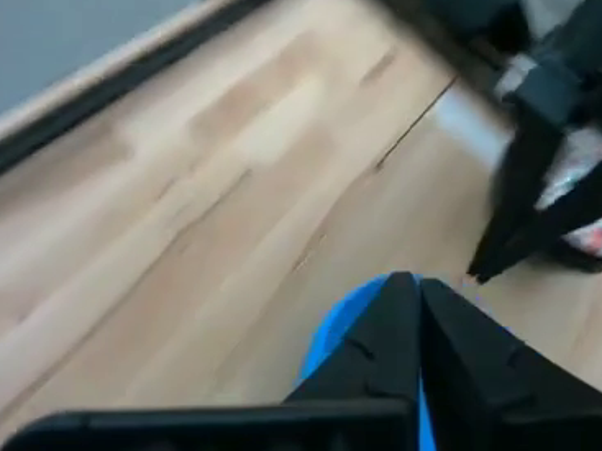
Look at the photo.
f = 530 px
What's the depth to point <45, 338>? I need it in cm. -> Somewhere near 42.6 centimetres.
depth check: point <407, 41> beyond point <25, 286>? Answer yes or no. -> yes
Camera-to-point <460, 400> range? I need it in cm. -> Somewhere near 7.4 centimetres.
Quick check: how far is point <45, 338> from point <460, 400>? I need it in cm. -> It's about 41.4 centimetres.
Which is more close to camera, point <95, 223> or point <10, 41>? -> The nearer one is point <95, 223>.
From this vantage point, how far off is point <451, 207>? I need it in cm. -> Roughly 41.3 centimetres from the viewpoint.
how far is point <407, 41> from point <10, 41> in real life
I need it in cm. -> About 118.0 centimetres apart.
